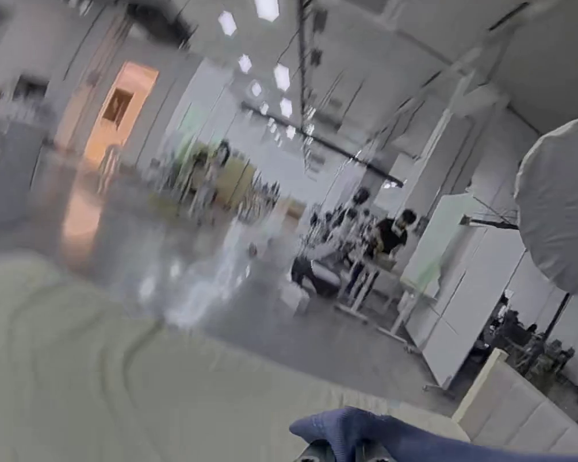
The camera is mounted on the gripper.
**What's the depth of the surface at column 301, row 328 in this frame?
[1] 171.6 centimetres
[2] 320.6 centimetres
[3] 599.2 centimetres
[4] 91.8 centimetres**
2

**What's the depth of the surface at column 67, row 335 in this frame?
[1] 40.6 centimetres
[2] 83.2 centimetres**
2

**What's the depth of the surface at column 543, row 150 in this frame?
[1] 53.6 centimetres
[2] 98.6 centimetres**
2

**What's the depth of the surface at column 99, row 348 in this frame?
[1] 51.8 centimetres
[2] 85.0 centimetres
[3] 31.5 centimetres
[4] 19.2 centimetres**
2

